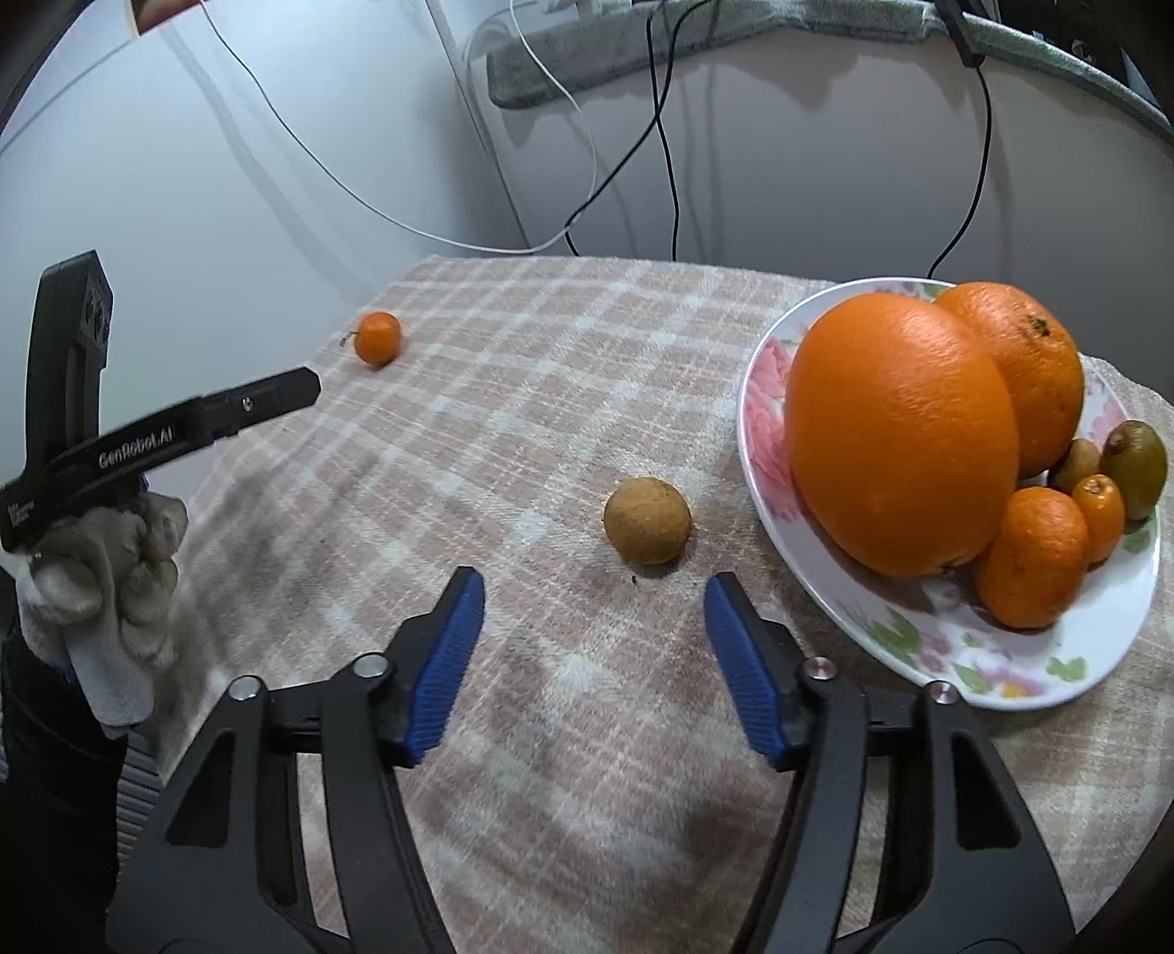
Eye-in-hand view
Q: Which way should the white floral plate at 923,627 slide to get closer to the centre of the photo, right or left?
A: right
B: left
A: B
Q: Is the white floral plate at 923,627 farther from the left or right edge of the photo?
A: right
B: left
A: B
